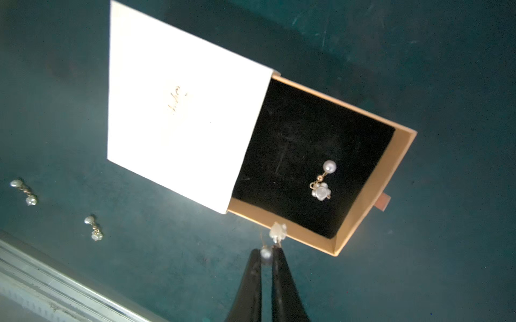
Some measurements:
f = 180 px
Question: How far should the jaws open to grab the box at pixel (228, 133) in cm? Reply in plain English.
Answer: Probably around 9.3 centimeters.

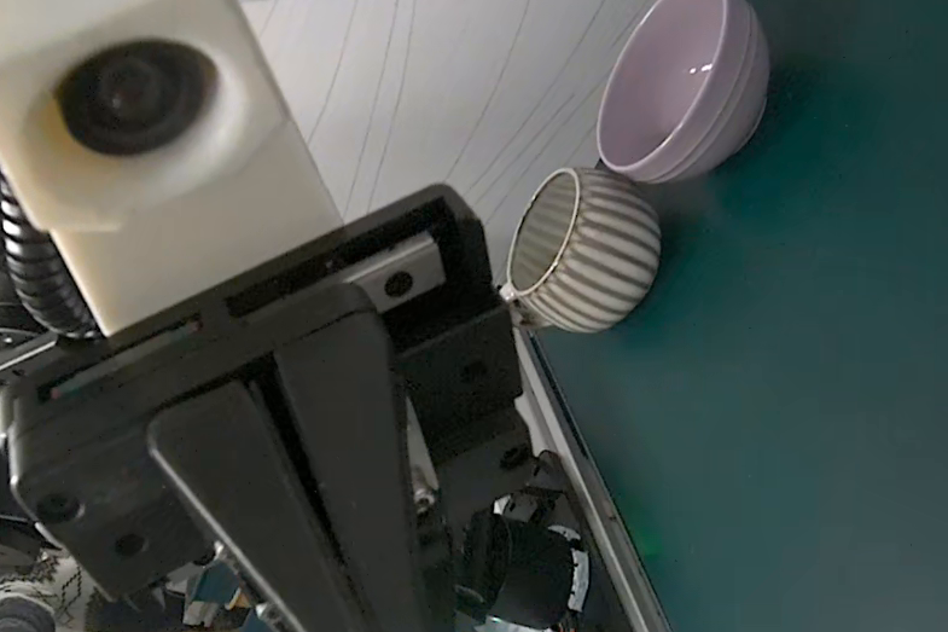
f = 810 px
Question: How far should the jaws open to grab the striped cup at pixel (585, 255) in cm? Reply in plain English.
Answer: Probably around 10.2 centimeters.

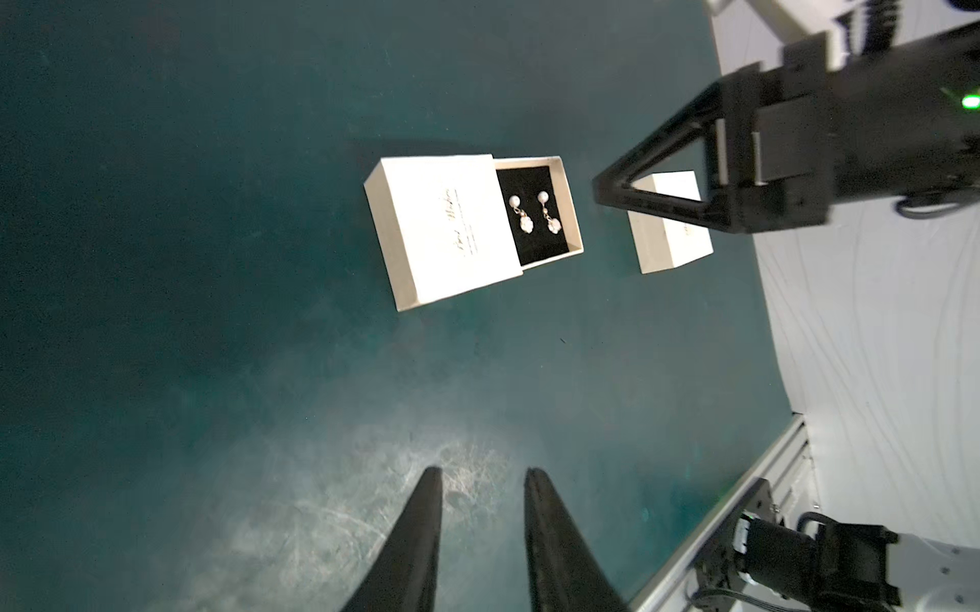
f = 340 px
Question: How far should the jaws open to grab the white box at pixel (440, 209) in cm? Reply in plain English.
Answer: Probably around 7.6 centimeters.

